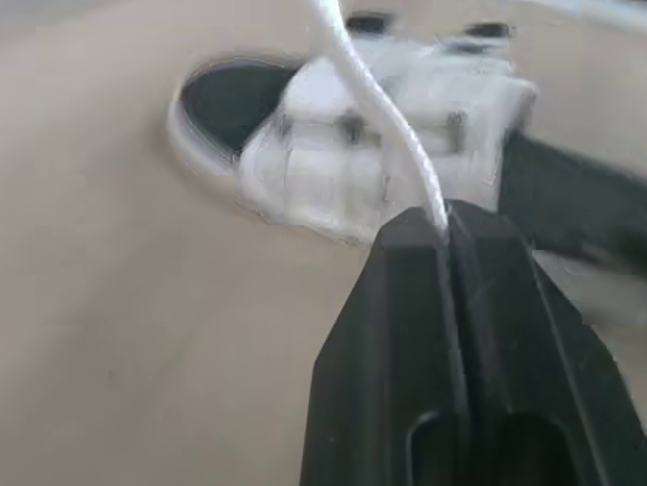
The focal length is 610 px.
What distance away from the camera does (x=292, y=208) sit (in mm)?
254

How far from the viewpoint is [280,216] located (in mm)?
258

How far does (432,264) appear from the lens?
0.071m

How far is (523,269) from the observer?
0.069m

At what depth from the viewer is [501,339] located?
0.200 ft

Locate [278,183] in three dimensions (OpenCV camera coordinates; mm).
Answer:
(-18, -24, 250)

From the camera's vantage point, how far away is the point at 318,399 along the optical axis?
0.062m

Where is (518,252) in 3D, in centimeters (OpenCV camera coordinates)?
(2.4, 0.1, 7.2)

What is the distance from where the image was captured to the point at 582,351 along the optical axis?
6.2 centimetres

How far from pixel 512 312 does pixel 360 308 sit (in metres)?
0.016

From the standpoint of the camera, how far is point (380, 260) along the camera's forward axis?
73 millimetres

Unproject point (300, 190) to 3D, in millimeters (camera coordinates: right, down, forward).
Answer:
(-9, -22, 248)

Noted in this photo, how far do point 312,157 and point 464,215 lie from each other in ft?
0.530

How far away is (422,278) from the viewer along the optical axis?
0.226 feet
